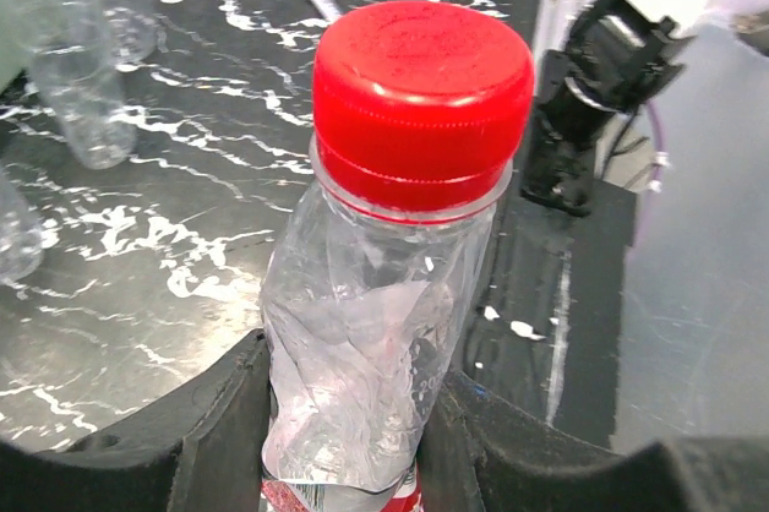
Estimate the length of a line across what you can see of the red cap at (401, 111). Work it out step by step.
True span ~ 2.9 cm
Opposite edges: (314, 111), (529, 111)
Apparent span = 529 - 314 = 215 px
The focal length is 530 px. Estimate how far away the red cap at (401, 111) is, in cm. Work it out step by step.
Distance = focal length * true span / apparent span = 530 * 2.9 / 215 = 7.1 cm
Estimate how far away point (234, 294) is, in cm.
40.9
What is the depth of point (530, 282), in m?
0.46
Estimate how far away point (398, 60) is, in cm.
6.9
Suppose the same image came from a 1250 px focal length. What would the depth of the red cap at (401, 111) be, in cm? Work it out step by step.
Distance = focal length * true span / apparent span = 1250 * 2.9 / 215 = 16.9 cm
